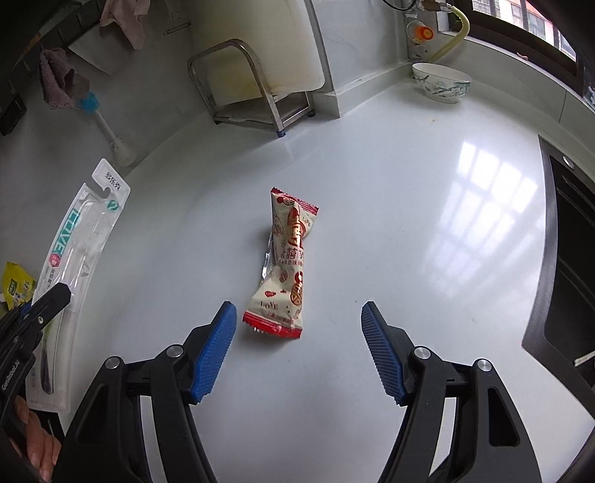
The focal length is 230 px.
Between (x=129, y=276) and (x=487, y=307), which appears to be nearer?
(x=487, y=307)

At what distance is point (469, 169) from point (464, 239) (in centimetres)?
10.8

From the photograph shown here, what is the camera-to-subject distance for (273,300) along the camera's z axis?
5.82 inches

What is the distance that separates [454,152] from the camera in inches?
8.62

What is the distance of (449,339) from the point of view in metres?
0.131

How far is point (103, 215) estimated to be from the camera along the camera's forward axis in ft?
0.495

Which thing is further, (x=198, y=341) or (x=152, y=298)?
(x=152, y=298)

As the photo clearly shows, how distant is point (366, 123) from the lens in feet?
0.928

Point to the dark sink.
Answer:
(569,260)

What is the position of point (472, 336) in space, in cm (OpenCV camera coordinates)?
(12.9, 6.2, 12.5)

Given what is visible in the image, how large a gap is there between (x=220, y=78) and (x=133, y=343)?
41.5 cm

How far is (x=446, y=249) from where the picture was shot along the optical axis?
0.165m

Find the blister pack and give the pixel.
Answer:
(80, 253)

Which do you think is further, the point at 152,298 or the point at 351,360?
the point at 152,298

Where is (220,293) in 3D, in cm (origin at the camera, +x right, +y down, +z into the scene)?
(-7.1, 3.7, 19.6)

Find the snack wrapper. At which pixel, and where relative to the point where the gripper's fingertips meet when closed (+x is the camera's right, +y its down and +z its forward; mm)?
(288, 268), offset (-8, -26, 32)

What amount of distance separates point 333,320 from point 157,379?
0.128m

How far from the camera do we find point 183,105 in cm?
34.5

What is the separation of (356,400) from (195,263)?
19.6 cm

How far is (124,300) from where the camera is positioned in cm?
22.5
